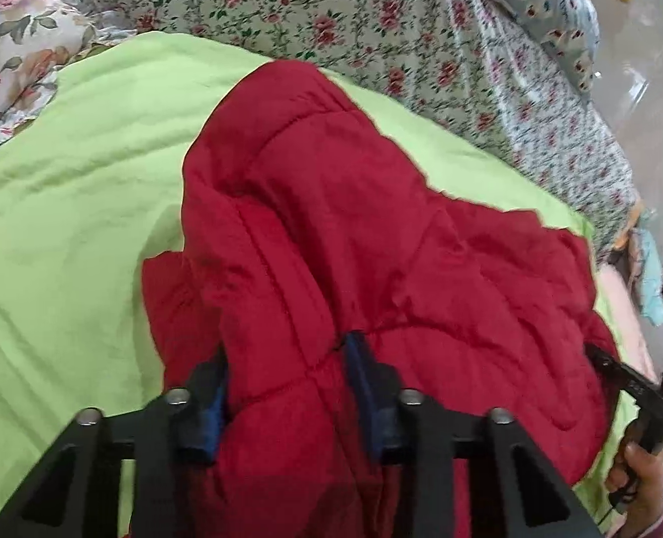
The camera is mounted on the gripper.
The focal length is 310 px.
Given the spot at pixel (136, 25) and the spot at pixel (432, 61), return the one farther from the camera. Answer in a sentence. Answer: In this photo, of the spot at pixel (136, 25) and the spot at pixel (432, 61), the more distant one is the spot at pixel (432, 61).
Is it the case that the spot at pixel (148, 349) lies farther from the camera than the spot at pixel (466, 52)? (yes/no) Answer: no
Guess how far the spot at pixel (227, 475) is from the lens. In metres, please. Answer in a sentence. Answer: The distance from the camera to the spot at pixel (227, 475) is 0.073 m.
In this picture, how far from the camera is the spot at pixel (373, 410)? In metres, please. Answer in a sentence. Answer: The range from the camera to the spot at pixel (373, 410) is 0.078 m.
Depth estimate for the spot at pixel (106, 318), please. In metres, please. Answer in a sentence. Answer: In this image, the depth of the spot at pixel (106, 318) is roughly 0.156 m.
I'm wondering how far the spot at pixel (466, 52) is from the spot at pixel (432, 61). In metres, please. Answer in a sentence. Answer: The distance separating the spot at pixel (432, 61) and the spot at pixel (466, 52) is roughly 0.073 m.
